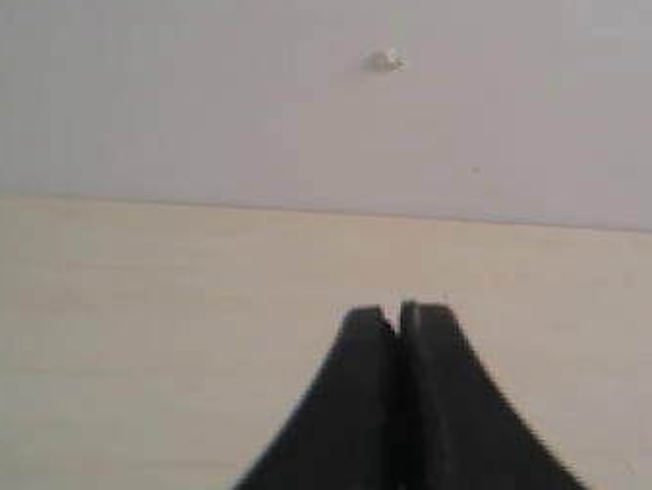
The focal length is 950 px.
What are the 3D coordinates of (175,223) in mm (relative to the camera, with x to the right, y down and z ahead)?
(-106, -16, 686)

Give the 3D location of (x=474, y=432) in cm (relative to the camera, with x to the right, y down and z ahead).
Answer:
(1.3, 1.6, 8.7)

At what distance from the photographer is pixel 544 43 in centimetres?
66.1

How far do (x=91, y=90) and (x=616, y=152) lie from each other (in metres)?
0.387

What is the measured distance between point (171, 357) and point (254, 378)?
4.8 cm

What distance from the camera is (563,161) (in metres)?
0.713

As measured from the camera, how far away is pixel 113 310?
1.892 feet

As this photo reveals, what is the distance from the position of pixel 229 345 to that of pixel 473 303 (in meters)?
0.167

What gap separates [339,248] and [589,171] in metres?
0.204

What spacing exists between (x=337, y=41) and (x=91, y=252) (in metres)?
0.216

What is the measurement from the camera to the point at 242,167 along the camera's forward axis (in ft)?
2.297

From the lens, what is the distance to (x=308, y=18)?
64.3 centimetres

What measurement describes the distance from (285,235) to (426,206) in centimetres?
11.5

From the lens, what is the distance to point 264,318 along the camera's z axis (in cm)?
58.4

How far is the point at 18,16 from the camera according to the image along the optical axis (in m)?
0.633

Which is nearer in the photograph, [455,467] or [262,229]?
[455,467]

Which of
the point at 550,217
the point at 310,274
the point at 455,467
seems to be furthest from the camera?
the point at 550,217

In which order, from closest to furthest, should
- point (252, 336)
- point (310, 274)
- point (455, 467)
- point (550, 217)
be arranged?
1. point (455, 467)
2. point (252, 336)
3. point (310, 274)
4. point (550, 217)

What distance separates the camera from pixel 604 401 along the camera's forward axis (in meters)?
0.541

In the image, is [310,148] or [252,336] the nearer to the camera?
[252,336]

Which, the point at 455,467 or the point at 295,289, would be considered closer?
the point at 455,467

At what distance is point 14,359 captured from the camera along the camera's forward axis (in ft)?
1.722

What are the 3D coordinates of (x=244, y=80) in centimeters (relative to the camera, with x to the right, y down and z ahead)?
(-5.7, -11.5, 66.5)
